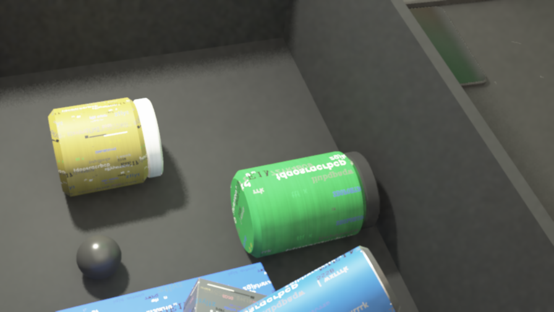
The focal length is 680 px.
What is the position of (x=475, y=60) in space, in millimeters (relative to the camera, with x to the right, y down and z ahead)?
(254, -122, 876)

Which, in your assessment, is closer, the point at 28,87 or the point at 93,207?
the point at 93,207

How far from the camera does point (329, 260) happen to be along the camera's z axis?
670mm

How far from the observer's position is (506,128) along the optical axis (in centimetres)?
81.7

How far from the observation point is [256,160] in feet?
2.424

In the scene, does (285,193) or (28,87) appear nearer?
(285,193)

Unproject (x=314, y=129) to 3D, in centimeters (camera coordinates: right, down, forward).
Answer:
(4.2, -3.0, 77.6)

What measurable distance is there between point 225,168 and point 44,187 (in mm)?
183

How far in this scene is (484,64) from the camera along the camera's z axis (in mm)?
886

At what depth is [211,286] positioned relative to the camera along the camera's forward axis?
1.704 feet

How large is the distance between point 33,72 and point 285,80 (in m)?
0.291

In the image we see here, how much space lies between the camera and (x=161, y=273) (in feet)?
2.100

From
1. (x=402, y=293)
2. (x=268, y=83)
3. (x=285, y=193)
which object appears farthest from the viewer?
(x=268, y=83)

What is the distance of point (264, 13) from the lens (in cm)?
82.9

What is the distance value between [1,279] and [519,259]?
442 millimetres

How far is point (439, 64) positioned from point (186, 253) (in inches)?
11.63

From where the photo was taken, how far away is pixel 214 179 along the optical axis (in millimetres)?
716
